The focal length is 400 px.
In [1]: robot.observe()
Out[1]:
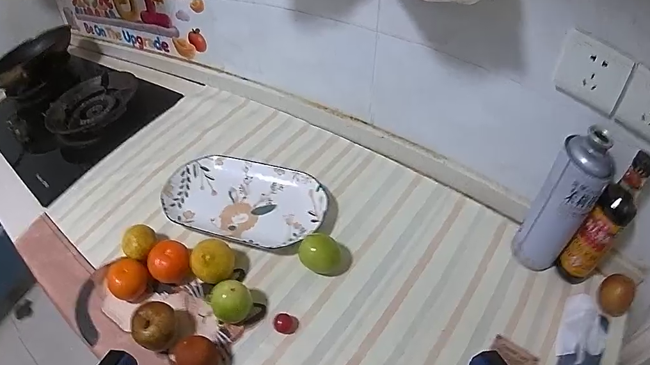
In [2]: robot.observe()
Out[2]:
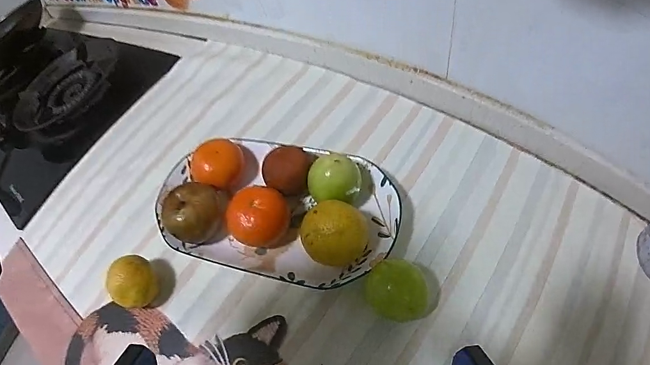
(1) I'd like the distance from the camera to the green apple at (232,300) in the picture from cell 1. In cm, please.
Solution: 48.4 centimeters.
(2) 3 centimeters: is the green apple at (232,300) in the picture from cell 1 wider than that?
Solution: Yes.
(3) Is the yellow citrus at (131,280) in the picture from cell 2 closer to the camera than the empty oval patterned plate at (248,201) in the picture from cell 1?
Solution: Yes.
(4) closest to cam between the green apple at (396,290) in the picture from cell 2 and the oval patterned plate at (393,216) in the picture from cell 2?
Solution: The green apple.
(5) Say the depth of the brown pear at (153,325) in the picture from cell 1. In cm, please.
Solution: 46.1 centimeters.
